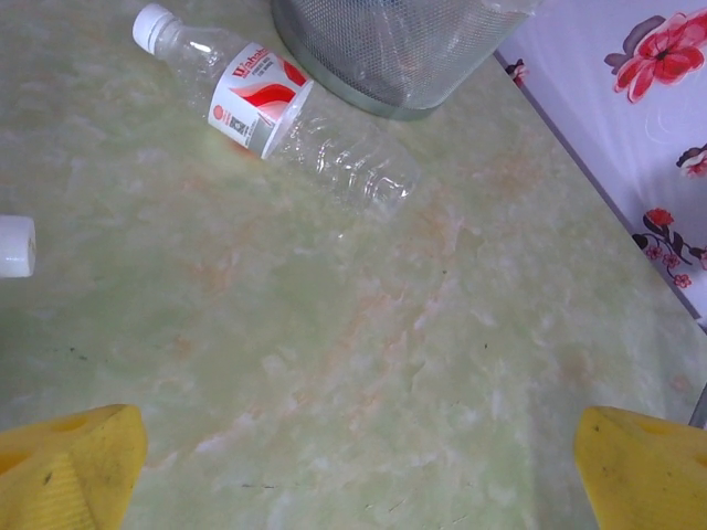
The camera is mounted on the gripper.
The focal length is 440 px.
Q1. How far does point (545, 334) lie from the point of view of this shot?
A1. About 40.8cm.

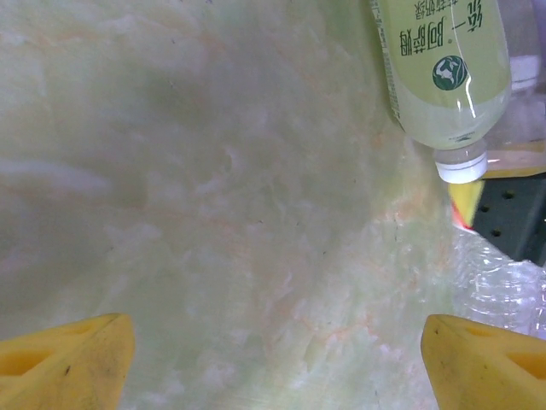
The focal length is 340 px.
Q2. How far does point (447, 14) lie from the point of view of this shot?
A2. About 15.0cm.

